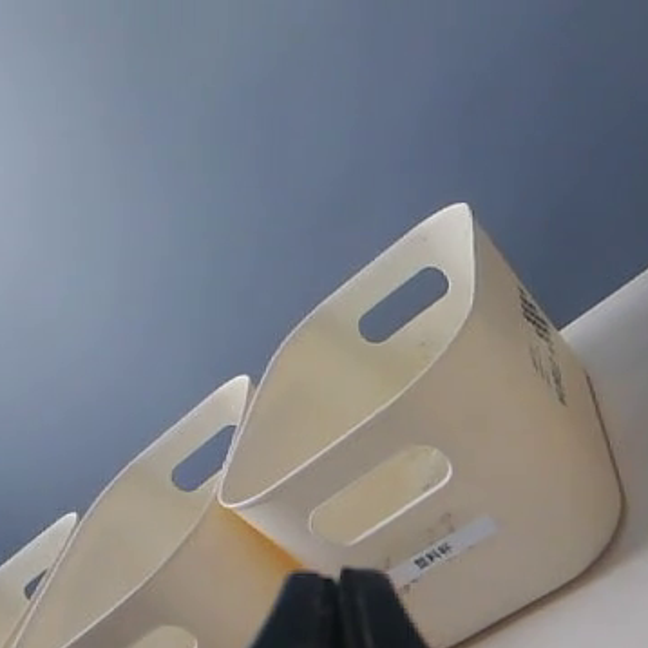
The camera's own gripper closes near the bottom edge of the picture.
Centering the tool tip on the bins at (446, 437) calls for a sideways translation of 51mm to the right.
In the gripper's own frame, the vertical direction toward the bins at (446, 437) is down.
